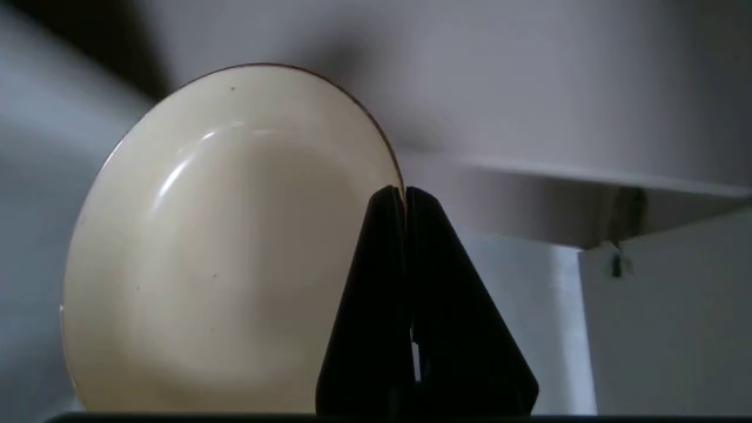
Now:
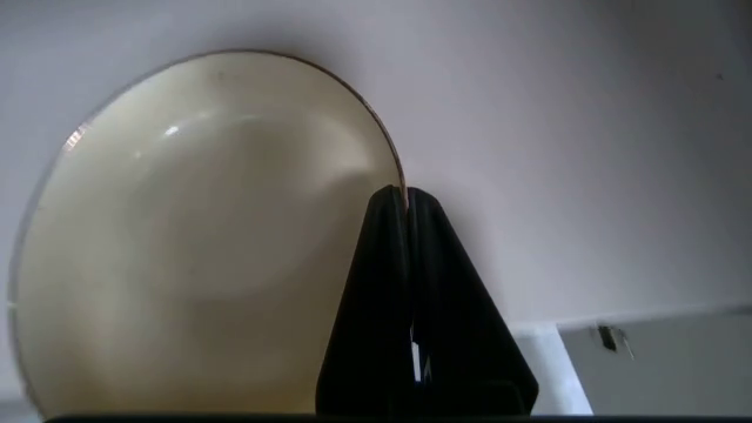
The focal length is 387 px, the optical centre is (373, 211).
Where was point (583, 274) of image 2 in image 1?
[609, 153]
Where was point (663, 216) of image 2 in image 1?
[669, 132]
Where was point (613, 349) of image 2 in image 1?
[620, 276]
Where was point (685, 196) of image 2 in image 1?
[687, 124]
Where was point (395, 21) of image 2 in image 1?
out of view
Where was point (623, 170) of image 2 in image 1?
[654, 101]
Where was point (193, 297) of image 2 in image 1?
[380, 113]
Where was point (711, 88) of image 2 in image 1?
[729, 63]
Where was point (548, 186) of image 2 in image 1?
[604, 99]
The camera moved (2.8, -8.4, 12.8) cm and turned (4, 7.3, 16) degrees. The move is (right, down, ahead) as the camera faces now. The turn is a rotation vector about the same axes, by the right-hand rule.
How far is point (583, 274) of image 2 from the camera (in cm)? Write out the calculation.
Same point in image 1: (609, 153)
Lens distortion: small
Corrected for the turn = (609, 153) rotated by (-4, -7.3, -16) degrees = (525, 131)
Shift in y = 131 - 274 = -143 px
Pixels from centre = 131 - 211 = -80 px
Depth = (focal length * move down - pixels from centre * move ahead) / shift = (387 * (-8.4) - (-80) * 12.8) / (-143) = (-3250.8 - (-1024)) / (-143) = -2226.8 / (-143) = 15.6 cm
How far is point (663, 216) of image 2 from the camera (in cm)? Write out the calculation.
Same point in image 1: (669, 132)
Lens distortion: small
Corrected for the turn = (669, 132) rotated by (-4, -7.3, -16) degrees = (568, 100)
Shift in y = 100 - 216 = -116 px
Pixels from centre = 100 - 211 = -111 px
Depth = (focal length * move down - pixels from centre * move ahead) / shift = (387 * (-8.4) - (-111) * 12.8) / (-116) = (-3250.8 - (-1420.8)) / (-116) = -1830 / (-116) = 15.8 cm
